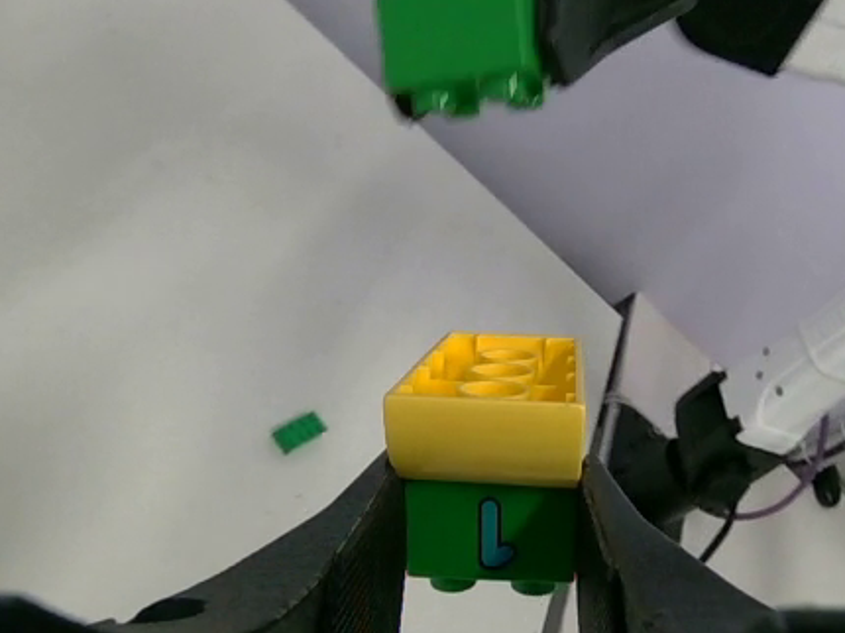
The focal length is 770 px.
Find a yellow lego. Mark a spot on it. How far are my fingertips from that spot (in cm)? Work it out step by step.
Where the fingertips would meet: at (493, 466), depth ≈ 14.9 cm
Yellow lego: at (490, 409), depth ≈ 12.0 cm
Forward = object depth - fingertip depth = 12.0 - 14.9 = -2.9 cm
Right of the fingertips ≈ 0.1 cm
Down from the fingertips ≈ -1.2 cm
Total distance = √(forward² + right² + down²) = √((-2.9)² + 0.1² + (-1.2)²) = 3.1 cm
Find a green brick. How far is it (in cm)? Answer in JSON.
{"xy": [458, 551], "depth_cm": 13.1}
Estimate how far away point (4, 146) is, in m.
0.448
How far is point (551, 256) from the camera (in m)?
0.815
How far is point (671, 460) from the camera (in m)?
0.639
